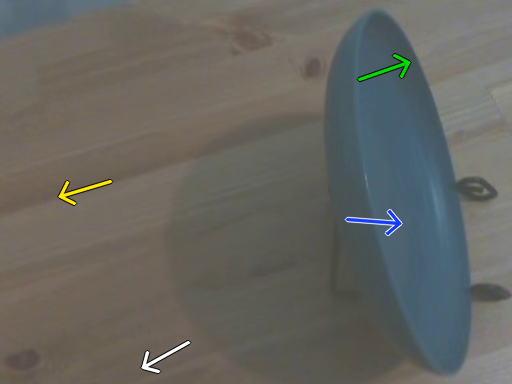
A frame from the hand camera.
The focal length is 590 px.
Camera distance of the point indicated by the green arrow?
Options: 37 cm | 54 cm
37 cm
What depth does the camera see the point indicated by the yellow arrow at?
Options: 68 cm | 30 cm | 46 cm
46 cm
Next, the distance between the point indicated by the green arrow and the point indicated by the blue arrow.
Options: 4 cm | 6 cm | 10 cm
10 cm
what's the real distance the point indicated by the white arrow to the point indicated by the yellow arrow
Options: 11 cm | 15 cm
15 cm
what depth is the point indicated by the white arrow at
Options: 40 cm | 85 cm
40 cm
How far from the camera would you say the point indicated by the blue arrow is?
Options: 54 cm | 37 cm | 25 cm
37 cm
